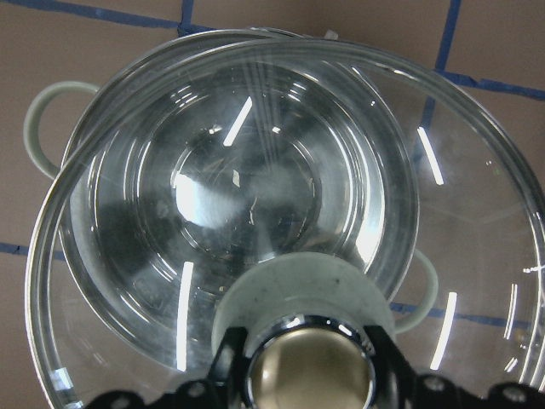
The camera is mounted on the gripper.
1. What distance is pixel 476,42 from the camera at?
~36.6 cm
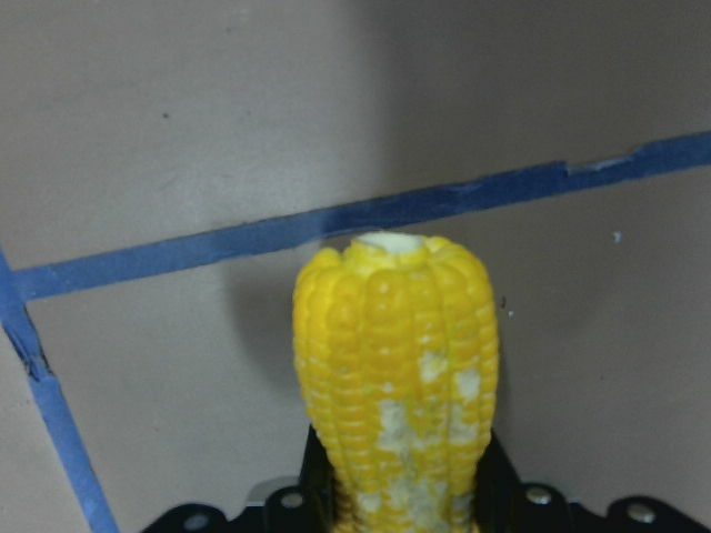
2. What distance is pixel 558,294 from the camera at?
~17.0 cm
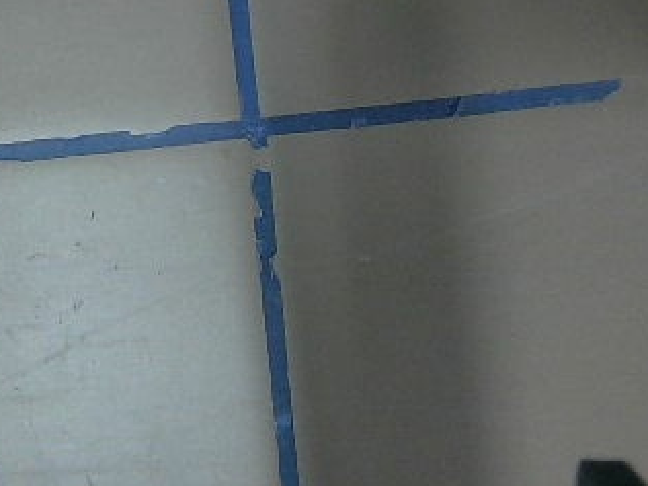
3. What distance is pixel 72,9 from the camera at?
~45.5 cm
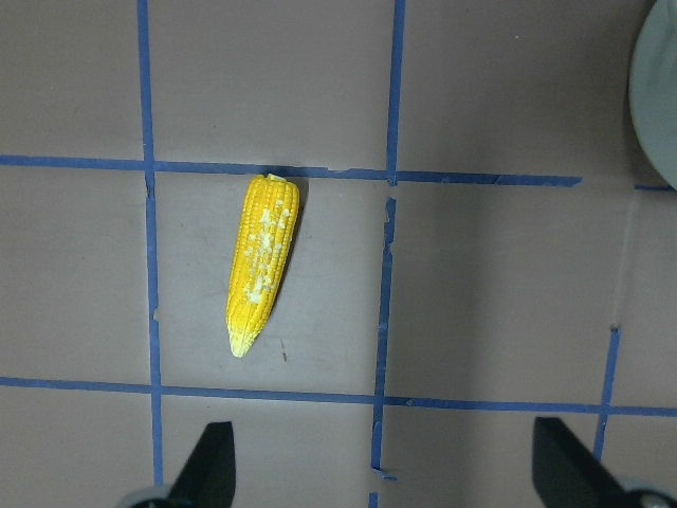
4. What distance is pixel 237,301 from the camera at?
~46.8 cm
